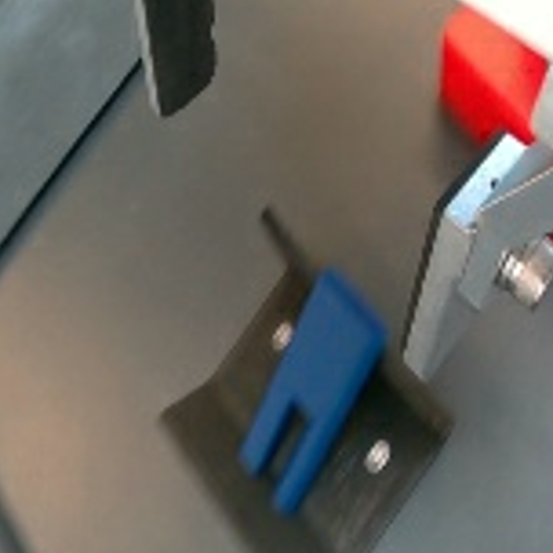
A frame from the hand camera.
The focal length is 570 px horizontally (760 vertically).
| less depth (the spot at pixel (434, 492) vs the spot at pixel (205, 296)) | The spot at pixel (434, 492) |
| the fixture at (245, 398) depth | 33.9cm |
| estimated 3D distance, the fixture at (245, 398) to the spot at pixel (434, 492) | 11.5cm |
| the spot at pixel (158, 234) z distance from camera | 38.5cm |
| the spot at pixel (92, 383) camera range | 37.2cm |
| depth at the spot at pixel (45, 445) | 37.1cm |
